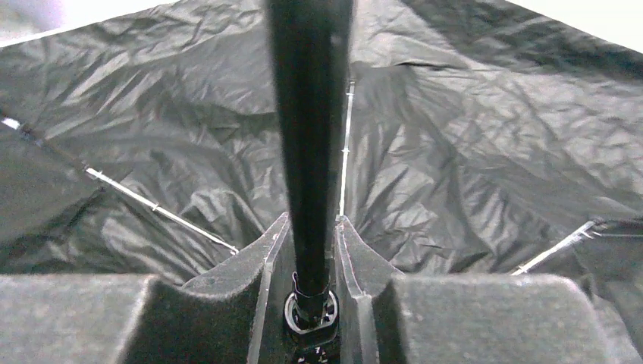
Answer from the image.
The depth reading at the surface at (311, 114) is 0.057 m.
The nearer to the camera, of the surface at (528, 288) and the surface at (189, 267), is the surface at (528, 288).
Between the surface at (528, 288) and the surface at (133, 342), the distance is 0.043 m.
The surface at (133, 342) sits 0.036 m from the camera.
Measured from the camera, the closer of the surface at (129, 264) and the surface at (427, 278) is the surface at (427, 278).
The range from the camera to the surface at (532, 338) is 0.030 m.
